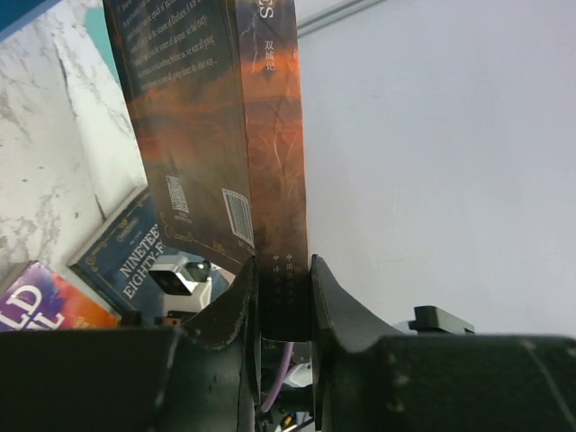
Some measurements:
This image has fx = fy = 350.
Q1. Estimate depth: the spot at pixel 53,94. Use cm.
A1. 39.1 centimetres

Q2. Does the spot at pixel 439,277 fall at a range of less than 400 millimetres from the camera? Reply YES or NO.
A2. NO

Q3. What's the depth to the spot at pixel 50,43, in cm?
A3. 40.1 centimetres

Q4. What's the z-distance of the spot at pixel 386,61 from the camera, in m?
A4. 0.823 metres

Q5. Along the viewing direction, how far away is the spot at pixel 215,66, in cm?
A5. 13.5 centimetres

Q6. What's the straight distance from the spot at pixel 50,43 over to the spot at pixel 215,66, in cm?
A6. 39.1 centimetres

